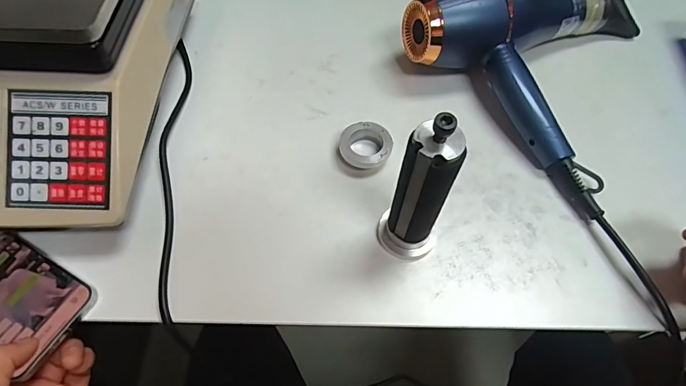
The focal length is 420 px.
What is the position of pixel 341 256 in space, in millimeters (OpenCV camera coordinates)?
(-2, 54, 353)

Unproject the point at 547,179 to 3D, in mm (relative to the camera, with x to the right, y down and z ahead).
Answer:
(191, -13, 389)

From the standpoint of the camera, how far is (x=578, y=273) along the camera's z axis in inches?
13.55

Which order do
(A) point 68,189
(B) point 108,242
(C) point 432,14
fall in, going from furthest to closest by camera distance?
(C) point 432,14
(B) point 108,242
(A) point 68,189

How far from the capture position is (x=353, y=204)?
37.3 centimetres

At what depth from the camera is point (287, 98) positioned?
43.9 cm

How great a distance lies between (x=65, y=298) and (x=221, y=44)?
307 millimetres

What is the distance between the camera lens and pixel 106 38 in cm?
30.4

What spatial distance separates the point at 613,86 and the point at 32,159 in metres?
0.55

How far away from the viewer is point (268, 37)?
48.7cm

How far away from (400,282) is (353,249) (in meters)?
0.05

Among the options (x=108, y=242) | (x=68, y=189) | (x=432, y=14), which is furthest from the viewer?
(x=432, y=14)

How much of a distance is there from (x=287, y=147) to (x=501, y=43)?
23.8cm

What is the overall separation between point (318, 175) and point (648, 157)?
1.112 feet

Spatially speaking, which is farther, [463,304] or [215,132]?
[215,132]

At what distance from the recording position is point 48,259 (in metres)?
0.33

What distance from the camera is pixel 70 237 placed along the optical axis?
1.137ft

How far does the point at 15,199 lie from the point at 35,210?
0.02 meters

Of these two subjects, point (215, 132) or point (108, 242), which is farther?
point (215, 132)

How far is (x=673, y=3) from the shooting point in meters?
0.63

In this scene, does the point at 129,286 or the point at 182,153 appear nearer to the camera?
the point at 129,286

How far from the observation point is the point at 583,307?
1.081 ft

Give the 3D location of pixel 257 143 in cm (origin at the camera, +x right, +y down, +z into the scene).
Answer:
(-8.4, -4.9, 41.0)
